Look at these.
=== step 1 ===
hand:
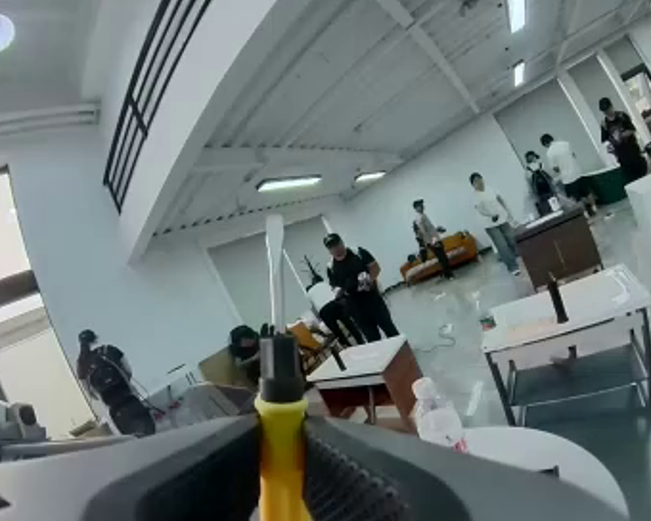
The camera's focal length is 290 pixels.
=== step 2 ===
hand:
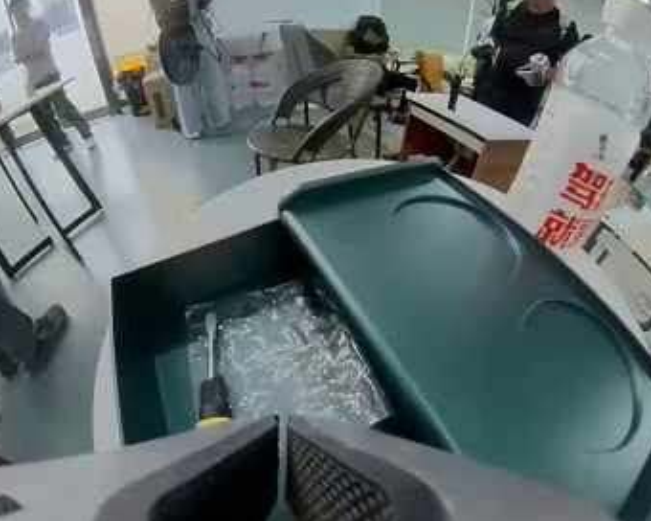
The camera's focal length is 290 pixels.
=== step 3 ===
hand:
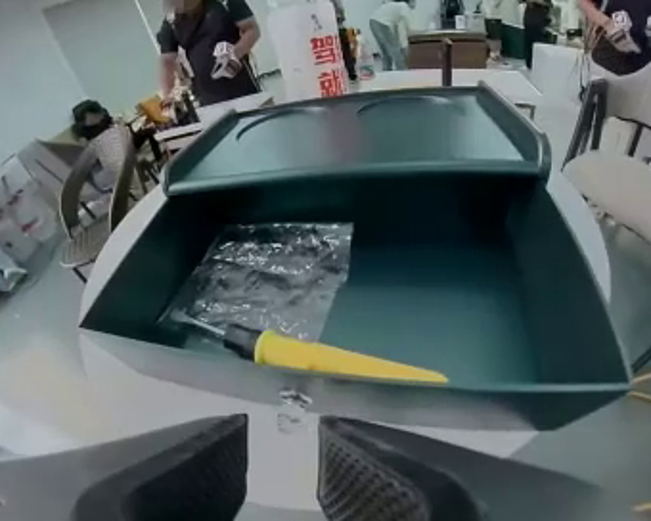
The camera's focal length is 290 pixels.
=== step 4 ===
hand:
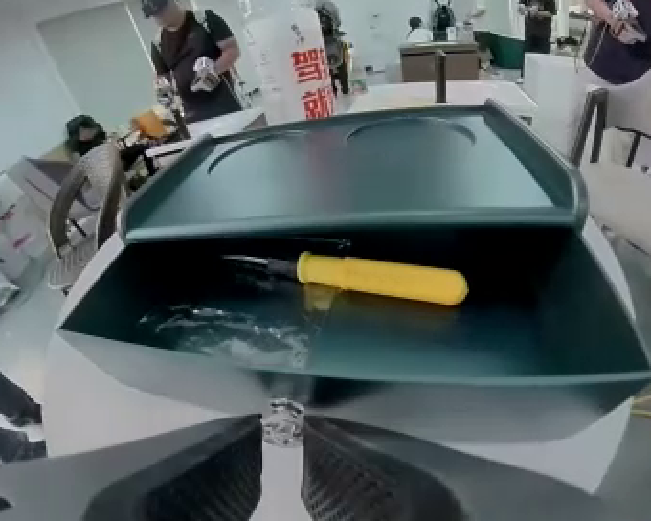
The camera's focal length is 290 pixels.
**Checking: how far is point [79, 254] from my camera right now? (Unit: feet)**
3

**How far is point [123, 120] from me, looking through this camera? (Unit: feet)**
10

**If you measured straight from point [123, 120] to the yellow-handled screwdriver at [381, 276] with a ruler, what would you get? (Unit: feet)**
15

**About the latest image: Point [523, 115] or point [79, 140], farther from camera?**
point [79, 140]

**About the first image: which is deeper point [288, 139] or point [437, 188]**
point [437, 188]

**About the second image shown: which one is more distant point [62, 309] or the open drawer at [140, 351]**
point [62, 309]

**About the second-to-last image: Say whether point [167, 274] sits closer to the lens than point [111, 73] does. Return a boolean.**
True

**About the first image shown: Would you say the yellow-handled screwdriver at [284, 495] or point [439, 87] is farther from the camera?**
point [439, 87]

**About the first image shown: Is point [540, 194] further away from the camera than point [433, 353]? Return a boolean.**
True

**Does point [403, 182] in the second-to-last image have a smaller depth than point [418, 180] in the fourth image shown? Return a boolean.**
False

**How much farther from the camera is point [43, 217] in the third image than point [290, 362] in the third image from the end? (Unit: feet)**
6

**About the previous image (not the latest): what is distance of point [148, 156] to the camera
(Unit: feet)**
10

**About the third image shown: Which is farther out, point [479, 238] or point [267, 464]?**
point [479, 238]

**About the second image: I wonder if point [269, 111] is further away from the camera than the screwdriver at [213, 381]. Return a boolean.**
True

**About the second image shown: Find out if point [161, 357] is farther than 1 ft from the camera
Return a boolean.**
False

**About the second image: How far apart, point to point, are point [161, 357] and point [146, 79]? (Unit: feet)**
10

